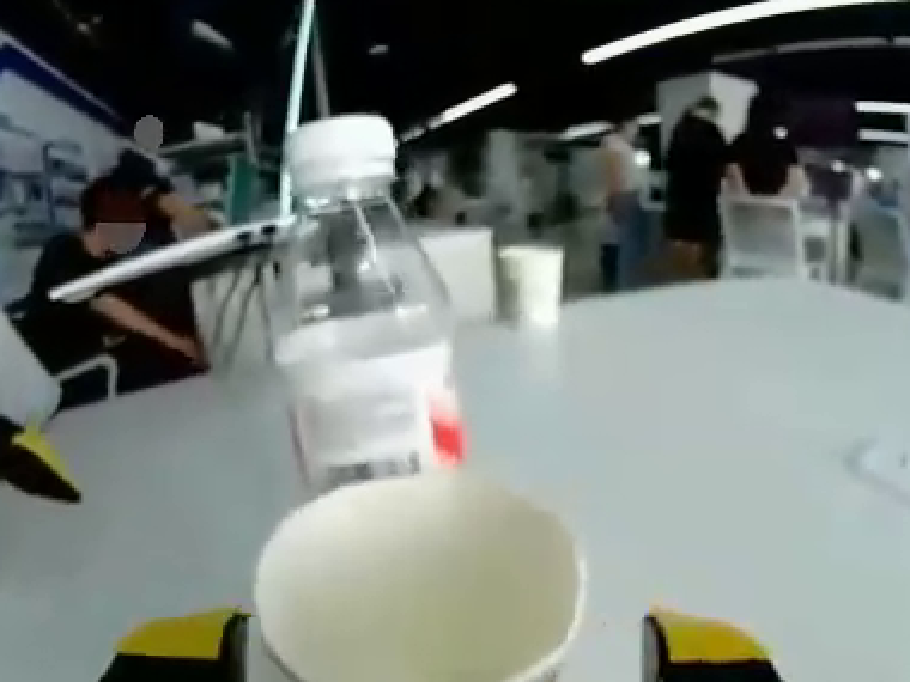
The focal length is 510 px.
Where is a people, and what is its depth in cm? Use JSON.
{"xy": [698, 147], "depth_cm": 260.5}
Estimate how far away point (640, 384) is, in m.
0.383
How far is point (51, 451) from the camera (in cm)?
20.0
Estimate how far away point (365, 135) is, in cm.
12.4
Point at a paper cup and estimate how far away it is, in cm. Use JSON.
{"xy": [528, 266], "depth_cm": 53.5}
